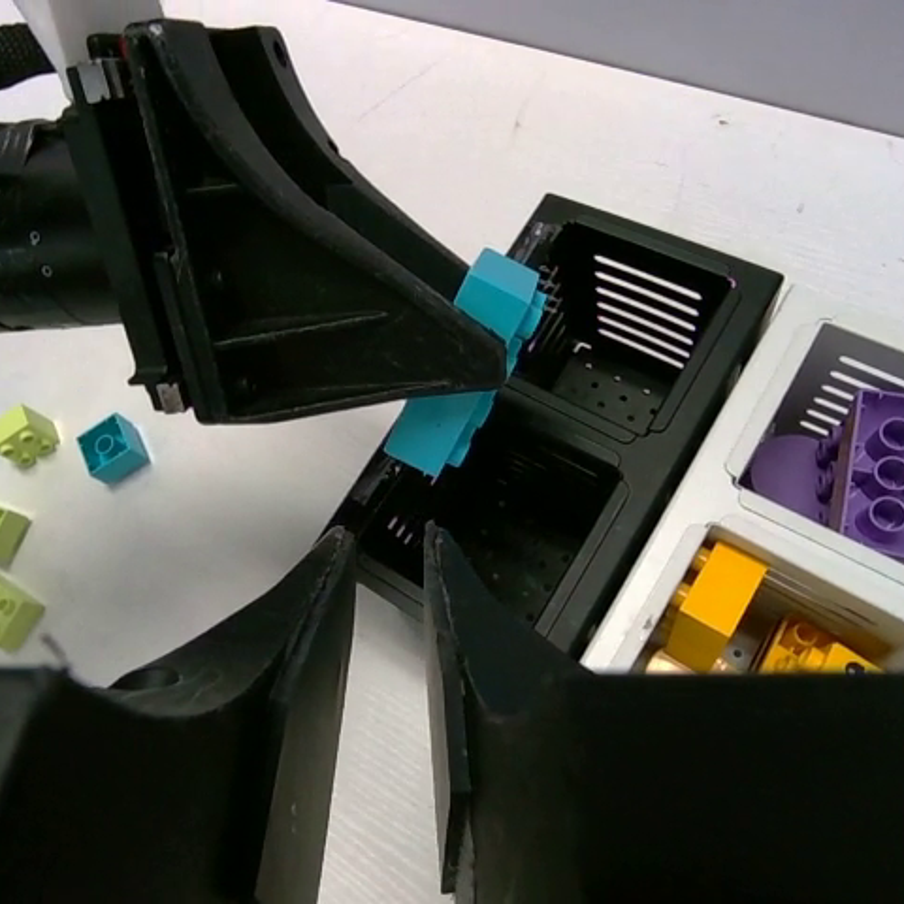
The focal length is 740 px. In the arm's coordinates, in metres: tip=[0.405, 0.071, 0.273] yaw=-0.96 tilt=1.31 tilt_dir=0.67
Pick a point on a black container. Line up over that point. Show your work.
Black container: at (535, 541)
Where the gripper would land: (521, 691)
Error right in the image ≈ 0.013 m
Error up in the image ≈ 0.071 m
Image right, in the arm's axes = (cos(yaw), sin(yaw)) = (cos(-0.96), sin(-0.96)) = (0.574, -0.819)
Image up, in the arm's axes = (-sin(yaw), cos(yaw)) = (0.819, 0.574)
Move = error right × image right + error up × image up = 0.013 × (0.574, -0.819) + 0.071 × (0.819, 0.574) = (0.066, 0.030) m
Target = tip + move = (0.405, 0.071) + (0.066, 0.030) = (0.471, 0.101) m
Distance to move = √(0.066² + 0.030²) = 0.072 m
Lined up to begin with (within 0.02 m)? 0.072 ≥ 0.02, so no
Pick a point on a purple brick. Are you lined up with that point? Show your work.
Purple brick: at (891, 466)
Where the gripper would land: (521, 691)
Error right in the image ≈ 0.153 m
Error up in the image ≈ 0.065 m
Image right, in the arm's axes = (cos(yaw), sin(yaw)) = (cos(-0.96), sin(-0.96)) = (0.574, -0.819)
Image up, in the arm's axes = (-sin(yaw), cos(yaw)) = (0.819, 0.574)
Move = error right × image right + error up × image up = 0.153 × (0.574, -0.819) + 0.065 × (0.819, 0.574) = (0.141, -0.088) m
Target = tip + move = (0.405, 0.071) + (0.141, -0.088) = (0.546, -0.017) m
Distance to move = √(0.141² + (-0.088)²) = 0.166 m
Lined up (within 0.02 m)? 0.166 ≥ 0.02, so no
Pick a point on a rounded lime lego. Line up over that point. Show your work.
Rounded lime lego: at (25, 437)
Where the gripper would land: (521, 691)
Error right in the image ≈ -0.315 m
Error up in the image ≈ 0.164 m
Image right, in the arm's axes = (cos(yaw), sin(yaw)) = (cos(-0.96), sin(-0.96)) = (0.574, -0.819)
Image up, in the arm's axes = (-sin(yaw), cos(yaw)) = (0.819, 0.574)
Move = error right × image right + error up × image up = -0.315 × (0.574, -0.819) + 0.164 × (0.819, 0.574) = (-0.046, 0.352) m
Target = tip + move = (0.405, 0.071) + (-0.046, 0.352) = (0.359, 0.423) m
Distance to move = √((-0.046)² + 0.352²) = 0.355 m
Lined up to begin with (within 0.02 m)? 0.355 ≥ 0.02, so no
